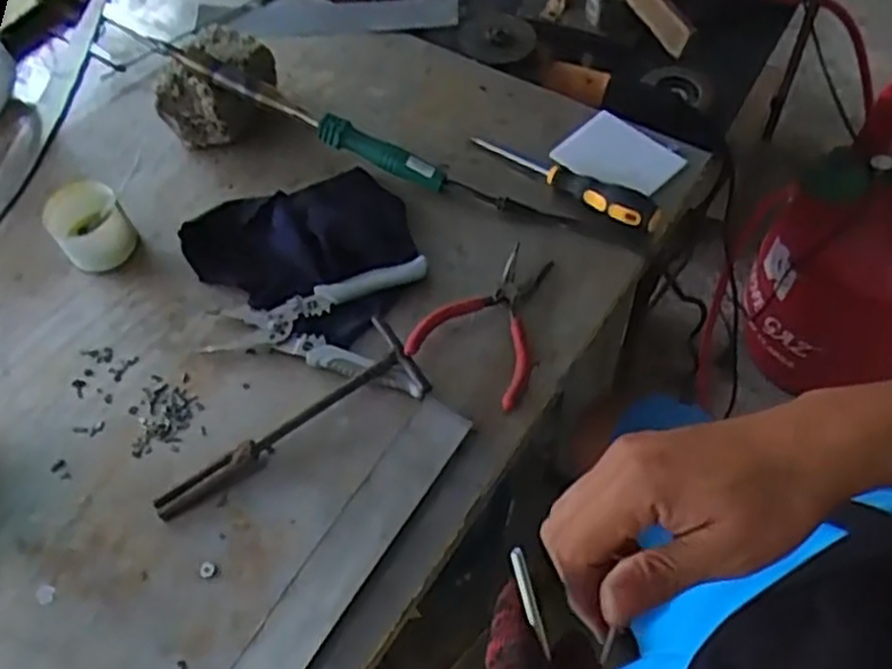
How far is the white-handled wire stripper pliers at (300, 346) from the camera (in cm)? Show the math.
Edge pixels: (201, 350), (420, 395)
Actual span parallel to the image plane ~ 18.6 cm
Span in pixels = sqrt((420 - 201)**2 + (395 - 350)**2) = 224 px
Focal length ~ 800 px
Depth = focal length * actual span / span in pixels = 800 * 18.6 / 224 = 66.4 cm
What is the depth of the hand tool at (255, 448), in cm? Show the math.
Edge pixels: (164, 520), (393, 330)
Actual span parallel to the image plane ~ 23.0 cm
Span in pixels = sqrt((393 - 164)**2 + (520 - 330)**2) = 298 px
Depth = focal length * actual span / span in pixels = 800 * 23.0 / 298 = 61.7 cm
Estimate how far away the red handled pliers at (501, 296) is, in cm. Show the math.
Edge pixels: (405, 354), (552, 260)
Actual span parallel to the image plane ~ 14.3 cm
Span in pixels = sqrt((552 - 405)**2 + (354 - 260)**2) = 174 px
Depth = focal length * actual span / span in pixels = 800 * 14.3 / 174 = 65.7 cm
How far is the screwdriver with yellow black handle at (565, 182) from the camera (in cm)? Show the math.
Edge pixels: (473, 144), (659, 218)
Actual span parallel to the image plane ~ 18.2 cm
Span in pixels = sqrt((659 - 473)**2 + (218 - 144)**2) = 200 px
Depth = focal length * actual span / span in pixels = 800 * 18.2 / 200 = 72.8 cm
